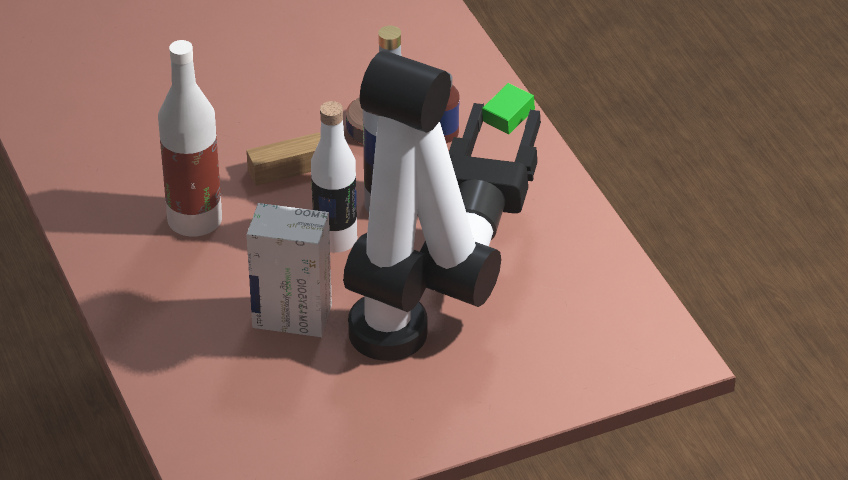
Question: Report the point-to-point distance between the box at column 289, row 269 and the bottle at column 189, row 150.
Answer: It comes to 0.24 metres.

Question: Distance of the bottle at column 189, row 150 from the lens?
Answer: 3.40 metres, roughly.

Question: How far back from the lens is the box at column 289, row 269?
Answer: Roughly 3.29 metres.

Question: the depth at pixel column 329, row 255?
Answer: 3.34 metres, roughly.

